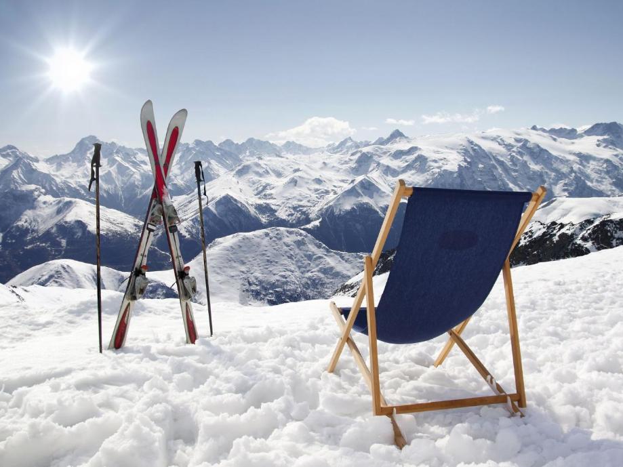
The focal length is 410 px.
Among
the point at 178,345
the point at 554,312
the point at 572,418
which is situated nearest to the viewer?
the point at 572,418

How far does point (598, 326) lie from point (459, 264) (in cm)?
345

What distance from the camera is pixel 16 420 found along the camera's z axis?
9.83 ft

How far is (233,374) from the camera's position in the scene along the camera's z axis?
3942mm

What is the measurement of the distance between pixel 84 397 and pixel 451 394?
10.4ft

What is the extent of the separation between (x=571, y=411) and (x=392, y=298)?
1733mm

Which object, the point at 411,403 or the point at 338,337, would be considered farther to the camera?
the point at 338,337

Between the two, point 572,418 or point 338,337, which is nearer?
point 572,418

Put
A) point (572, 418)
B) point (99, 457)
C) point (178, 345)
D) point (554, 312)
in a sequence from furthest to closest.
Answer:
point (554, 312) → point (178, 345) → point (572, 418) → point (99, 457)

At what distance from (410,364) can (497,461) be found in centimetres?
188

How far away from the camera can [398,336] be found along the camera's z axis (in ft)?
11.9

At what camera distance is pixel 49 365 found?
390cm

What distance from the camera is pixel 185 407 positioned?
3.37 metres

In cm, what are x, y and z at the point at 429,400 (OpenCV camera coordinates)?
(111, 157, 379)

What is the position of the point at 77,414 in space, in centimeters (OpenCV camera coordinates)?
(-175, 136, 311)

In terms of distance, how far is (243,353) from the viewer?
15.0ft

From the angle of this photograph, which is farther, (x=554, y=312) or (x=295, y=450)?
(x=554, y=312)

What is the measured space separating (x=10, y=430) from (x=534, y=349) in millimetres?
5025

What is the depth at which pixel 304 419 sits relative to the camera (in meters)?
3.29

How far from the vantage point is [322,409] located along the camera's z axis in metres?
3.50

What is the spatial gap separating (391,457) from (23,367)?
3.42m

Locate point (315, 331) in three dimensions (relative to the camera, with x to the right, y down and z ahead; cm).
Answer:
(6, 133, 554)

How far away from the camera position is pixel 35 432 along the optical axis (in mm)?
2852
